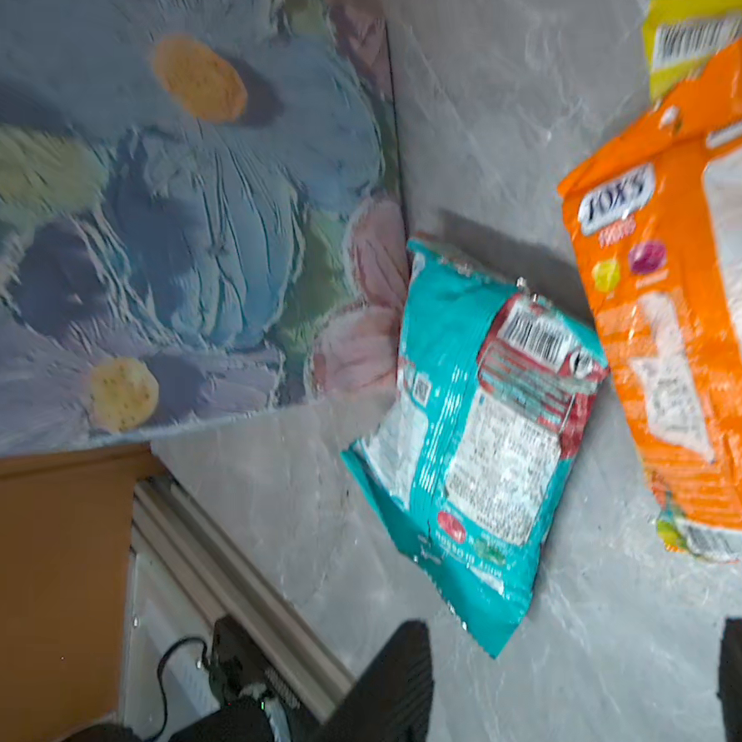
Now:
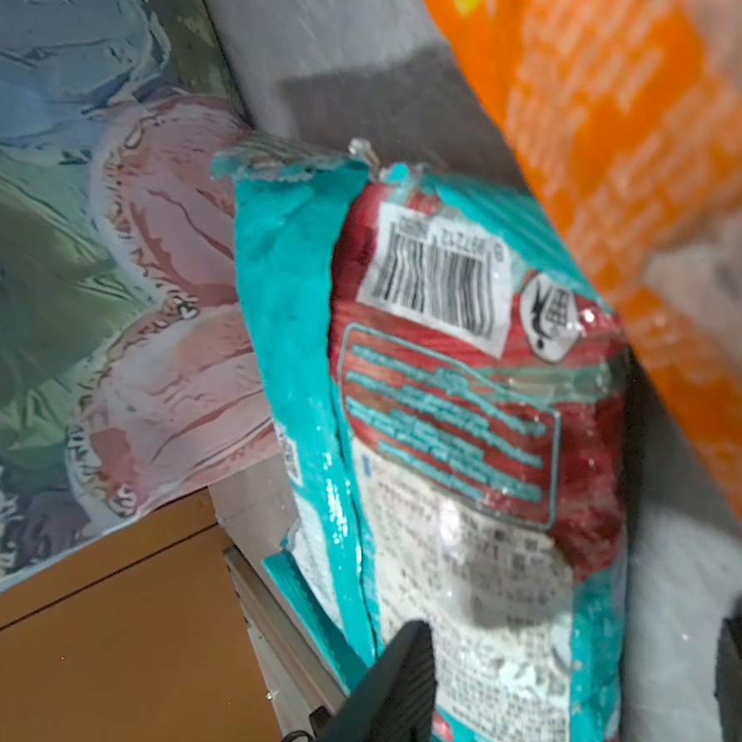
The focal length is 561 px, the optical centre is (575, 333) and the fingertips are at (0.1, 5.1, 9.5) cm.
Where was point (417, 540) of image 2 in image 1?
[495, 433]
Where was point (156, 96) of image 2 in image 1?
[376, 194]
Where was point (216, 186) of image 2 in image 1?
[389, 245]
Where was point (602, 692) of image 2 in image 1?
[551, 515]
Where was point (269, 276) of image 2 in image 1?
[448, 310]
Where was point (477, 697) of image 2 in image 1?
[496, 509]
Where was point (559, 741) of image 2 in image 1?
[525, 534]
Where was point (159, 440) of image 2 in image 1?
[337, 366]
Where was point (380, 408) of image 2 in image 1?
[497, 378]
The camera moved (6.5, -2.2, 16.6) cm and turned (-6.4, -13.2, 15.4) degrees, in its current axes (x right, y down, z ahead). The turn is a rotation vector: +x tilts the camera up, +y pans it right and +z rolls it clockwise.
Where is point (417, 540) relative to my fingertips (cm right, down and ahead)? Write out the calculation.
In image 1: (495, 433)
Lens distortion: small
With the camera's turn undone = (495, 433) rotated by (6.4, 13.2, -15.4) degrees = (644, 370)
Shift in x = 644 - 417 = 227 px
Pixels from centre = 644 - 575 = 69 px
Depth = (focal length * move right - pixels from centre * move ahead) / shift = (561 * 6.5 - 69 * 16.6) / 227 = (3646.5 - 1145.4) / 227 = 2501.1 / 227 = 11.0 cm
Right of the camera ≈ -3.1 cm
Down from the camera ≈ 3.8 cm
From the fingertips = (right, down, depth) - fingertips = (-3.1, 3.8, 11.0) - (0.1, 5.1, 9.5) = (-3.2, -1.3, 1.5) cm
If I closed now, would that point be between the fingertips? no
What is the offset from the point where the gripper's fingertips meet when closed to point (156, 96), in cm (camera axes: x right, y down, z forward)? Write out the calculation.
In image 1: (376, 194)
Lens distortion: small
With the camera's turn undone = (376, 194) rotated by (6.4, 13.2, -15.4) degrees = (471, 176)
Shift in x = 471 - 156 = 315 px
Pixels from centre = 471 - 575 = -104 px
Depth = (focal length * move right - pixels from centre * move ahead) / shift = (561 * 6.5 - (-104) * 16.6) / 315 = (3646.5 - (-1726.4)) / 315 = 5372.9 / 315 = 17.1 cm
Right of the camera ≈ -12.8 cm
Down from the camera ≈ -6.7 cm
From the fingertips = (right, down, depth) - fingertips = (-12.8, -6.7, 17.1) - (0.1, 5.1, 9.5) = (-12.9, -11.8, 7.6) cm
If I closed now, would that point be between the fingertips? no
